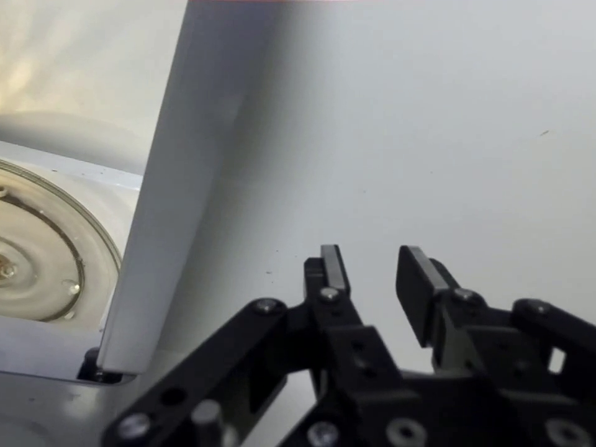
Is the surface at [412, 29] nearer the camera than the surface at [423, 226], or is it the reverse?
The surface at [412, 29]
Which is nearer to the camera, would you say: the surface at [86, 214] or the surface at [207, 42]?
The surface at [207, 42]
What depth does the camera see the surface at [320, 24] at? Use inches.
~14.8 inches
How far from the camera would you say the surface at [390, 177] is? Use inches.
~18.4 inches
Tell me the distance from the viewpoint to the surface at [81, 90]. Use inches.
~15.2 inches
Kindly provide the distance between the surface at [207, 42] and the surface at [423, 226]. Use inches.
~16.4 inches
